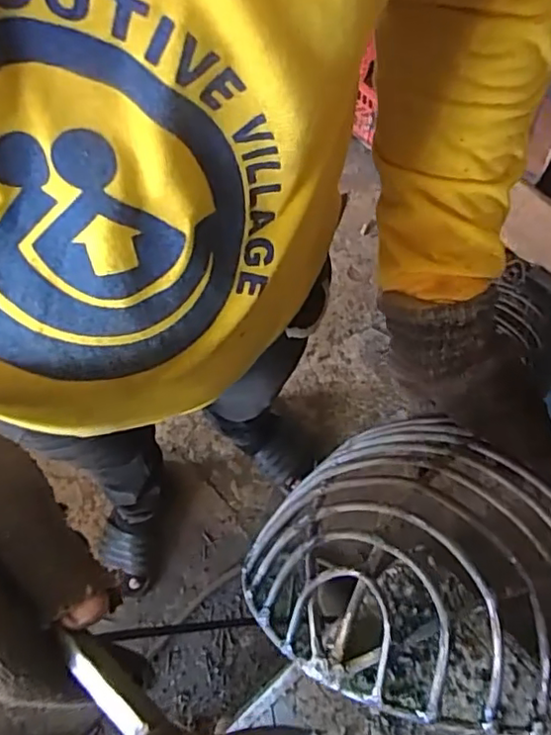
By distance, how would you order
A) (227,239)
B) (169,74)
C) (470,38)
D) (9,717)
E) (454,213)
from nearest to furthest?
(169,74), (227,239), (470,38), (454,213), (9,717)

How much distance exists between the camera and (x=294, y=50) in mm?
189

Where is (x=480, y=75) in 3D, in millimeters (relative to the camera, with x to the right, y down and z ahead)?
(109, -154, 320)

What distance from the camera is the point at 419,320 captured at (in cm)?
37.0

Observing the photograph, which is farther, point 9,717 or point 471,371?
point 9,717

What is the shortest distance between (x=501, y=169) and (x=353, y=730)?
309 mm

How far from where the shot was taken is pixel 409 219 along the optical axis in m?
0.365

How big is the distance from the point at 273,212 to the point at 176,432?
1.024 m

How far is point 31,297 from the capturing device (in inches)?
9.62

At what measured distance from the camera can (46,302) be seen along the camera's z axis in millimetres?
246

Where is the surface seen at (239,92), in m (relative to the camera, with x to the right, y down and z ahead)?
(-0.011, -0.090, 0.203)

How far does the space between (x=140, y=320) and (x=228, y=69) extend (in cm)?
10.7

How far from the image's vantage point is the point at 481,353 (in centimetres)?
36.7

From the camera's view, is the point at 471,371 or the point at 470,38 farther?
the point at 471,371

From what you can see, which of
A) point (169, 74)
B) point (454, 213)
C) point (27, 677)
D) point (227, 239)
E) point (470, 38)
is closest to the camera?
point (169, 74)

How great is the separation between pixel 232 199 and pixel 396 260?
163 mm

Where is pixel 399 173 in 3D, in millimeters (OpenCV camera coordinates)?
(74, -116, 365)

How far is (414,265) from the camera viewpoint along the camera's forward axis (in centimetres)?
36.9

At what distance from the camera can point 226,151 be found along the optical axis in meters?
0.226

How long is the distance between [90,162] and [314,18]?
0.280 feet

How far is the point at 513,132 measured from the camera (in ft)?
1.110

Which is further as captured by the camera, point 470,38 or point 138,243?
point 470,38

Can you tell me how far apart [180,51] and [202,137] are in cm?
3.4
